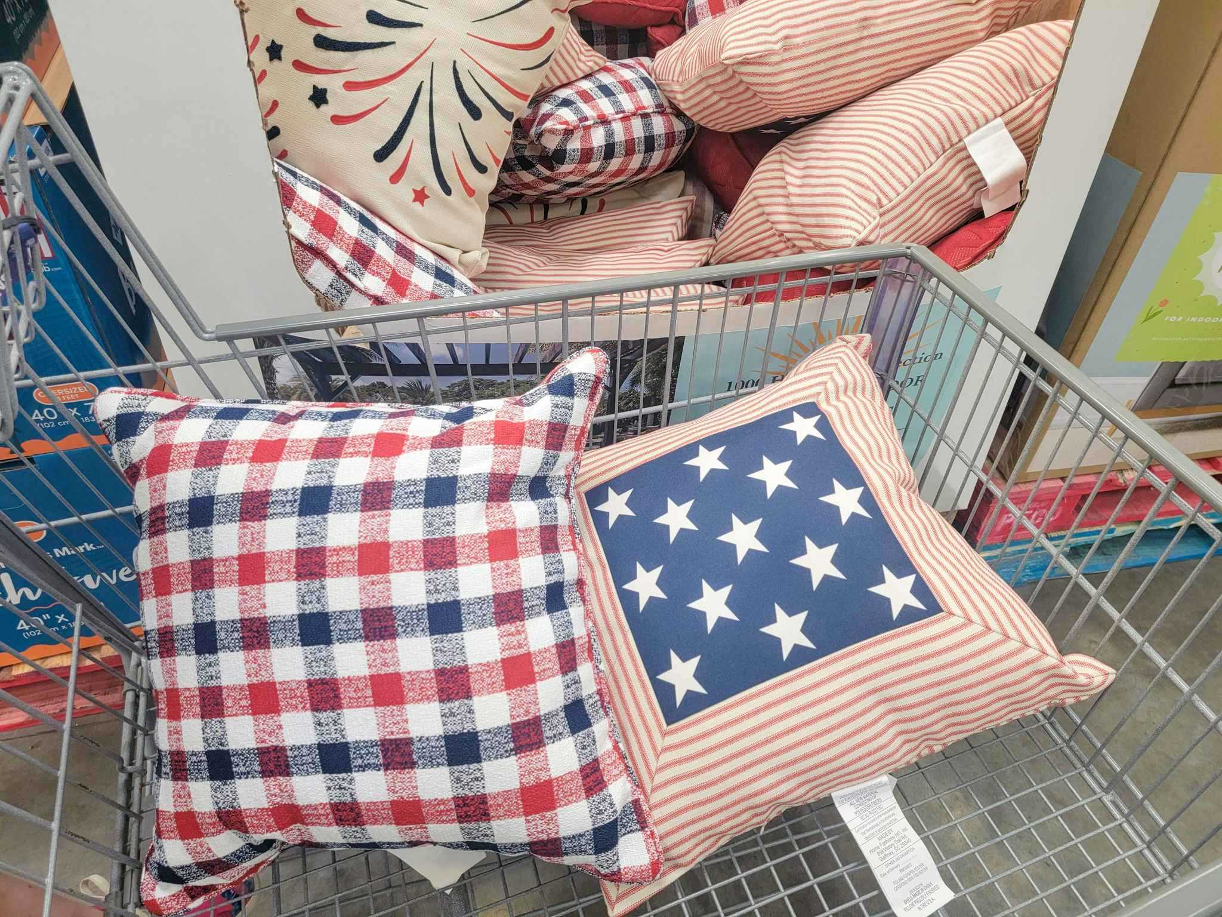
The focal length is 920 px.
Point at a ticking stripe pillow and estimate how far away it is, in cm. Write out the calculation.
Location: (898, 153)
Edges: (715, 261), (1067, 45)
Apparent size = √((1067 − 715)² + (261 − 45)²) = 413 px
Actual size ≈ 45.4 cm
Depth = focal length × actual size / apparent size = 920 × 45.4 / 413 = 101.1 cm
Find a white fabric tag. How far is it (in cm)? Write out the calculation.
Location: (997, 165)
Edges: (990, 121), (1005, 208)
Apparent size = √((1005 − 990)² + (208 − 121)²) = 88 px
Actual size ≈ 9.6 cm
Depth = focal length × actual size / apparent size = 920 × 9.6 / 88 = 100.4 cm
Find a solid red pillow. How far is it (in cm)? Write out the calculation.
Location: (728, 160)
Edges: (703, 179), (780, 135)
Apparent size = √((780 − 703)² + (179 − 135)²) = 89 px
Actual size ≈ 11.8 cm
Depth = focal length × actual size / apparent size = 920 × 11.8 / 89 = 122.0 cm
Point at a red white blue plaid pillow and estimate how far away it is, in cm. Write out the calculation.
Location: (593, 136)
Edges: (493, 192), (671, 107)
Apparent size = √((671 − 493)² + (192 − 107)²) = 197 px
Actual size ≈ 24.5 cm
Depth = focal length × actual size / apparent size = 920 × 24.5 / 197 = 114.4 cm
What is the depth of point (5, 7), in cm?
112.8
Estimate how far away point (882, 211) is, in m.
0.98
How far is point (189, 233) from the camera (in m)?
0.92
